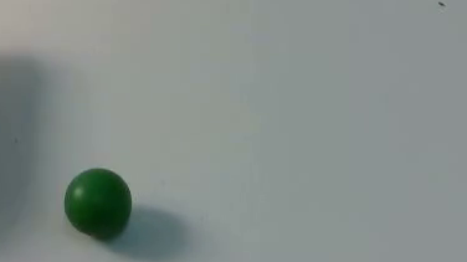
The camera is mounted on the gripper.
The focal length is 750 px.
Q1. Quick check: the ball wider than 2.7 cm? Answer yes or no.
A1. yes

